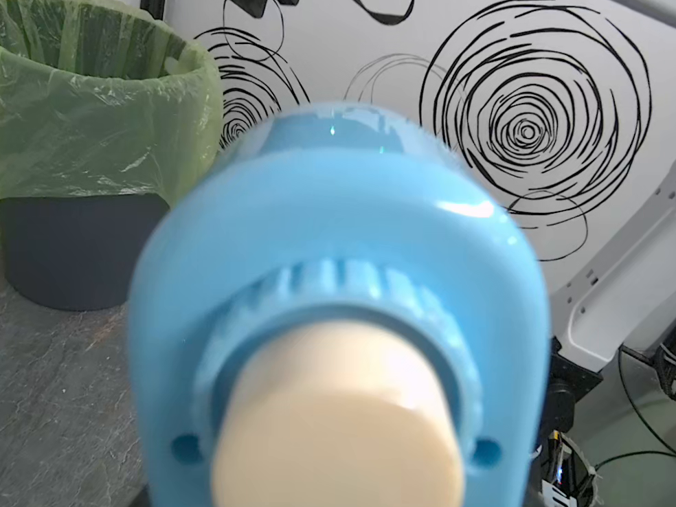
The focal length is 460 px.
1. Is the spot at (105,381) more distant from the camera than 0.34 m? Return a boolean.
True
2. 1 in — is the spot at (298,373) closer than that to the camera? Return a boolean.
False
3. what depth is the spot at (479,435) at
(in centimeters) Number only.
6.7
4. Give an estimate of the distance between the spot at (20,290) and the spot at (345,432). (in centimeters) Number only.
52.8
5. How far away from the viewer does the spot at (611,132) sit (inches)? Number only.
25.4
